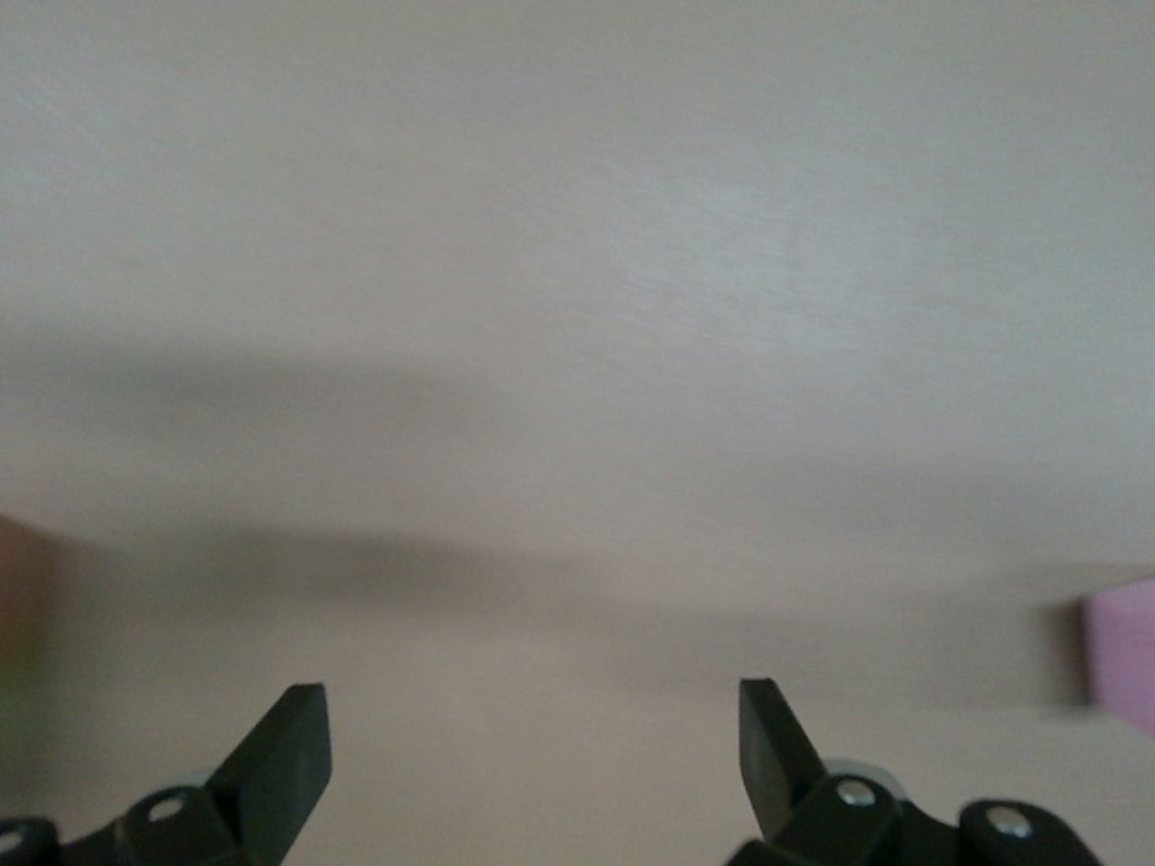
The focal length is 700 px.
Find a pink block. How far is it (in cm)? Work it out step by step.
Pixel: (1121, 614)
Edge pixels: (1120, 589), (1120, 717)
Size in the image = 717 - 589 = 128 px
Physical size ≈ 6.3 cm
Distance from the camera = focal length * physical size / size in the image = 700 * 6.3 / 128 = 34.5 cm
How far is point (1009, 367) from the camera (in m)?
0.30
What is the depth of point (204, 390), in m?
0.26
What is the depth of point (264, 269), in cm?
25.5
